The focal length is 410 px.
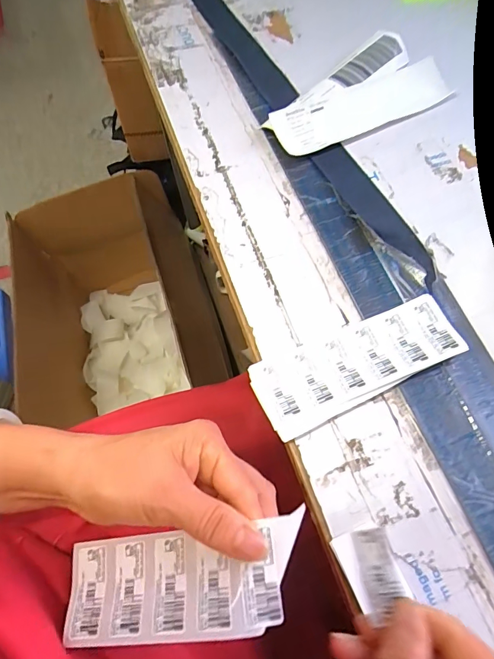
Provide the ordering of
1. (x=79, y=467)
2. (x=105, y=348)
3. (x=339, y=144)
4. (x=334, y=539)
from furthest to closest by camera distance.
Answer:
(x=105, y=348) → (x=339, y=144) → (x=334, y=539) → (x=79, y=467)

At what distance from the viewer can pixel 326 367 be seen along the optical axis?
307 mm

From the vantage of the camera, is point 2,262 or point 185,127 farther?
point 2,262

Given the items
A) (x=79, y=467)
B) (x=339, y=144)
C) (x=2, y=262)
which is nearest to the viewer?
(x=79, y=467)

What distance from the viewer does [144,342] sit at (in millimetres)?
1128

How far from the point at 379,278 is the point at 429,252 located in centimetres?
5.2

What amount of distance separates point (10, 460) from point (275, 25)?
573 mm

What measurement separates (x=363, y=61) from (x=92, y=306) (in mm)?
886

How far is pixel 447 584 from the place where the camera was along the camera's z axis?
256 mm

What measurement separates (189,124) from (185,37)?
6.62 inches

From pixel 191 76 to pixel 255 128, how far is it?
0.390 feet

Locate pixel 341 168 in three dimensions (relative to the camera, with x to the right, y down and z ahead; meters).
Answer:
(0.093, -0.158, 0.406)

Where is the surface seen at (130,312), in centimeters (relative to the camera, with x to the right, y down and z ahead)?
(-32.7, -4.9, 116.1)

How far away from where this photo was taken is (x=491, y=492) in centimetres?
27.6

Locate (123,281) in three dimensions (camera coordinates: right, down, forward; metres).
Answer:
(-0.360, -0.139, 1.206)

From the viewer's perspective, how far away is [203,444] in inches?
9.46

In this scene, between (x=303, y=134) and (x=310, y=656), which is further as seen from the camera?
(x=303, y=134)

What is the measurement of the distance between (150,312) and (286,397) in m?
0.912

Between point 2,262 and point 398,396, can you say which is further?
point 2,262

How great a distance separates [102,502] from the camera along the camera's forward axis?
0.220 m

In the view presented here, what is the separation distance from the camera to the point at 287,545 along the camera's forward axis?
218 mm

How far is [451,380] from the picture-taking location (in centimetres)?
31.0

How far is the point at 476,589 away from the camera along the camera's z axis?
10.04 inches
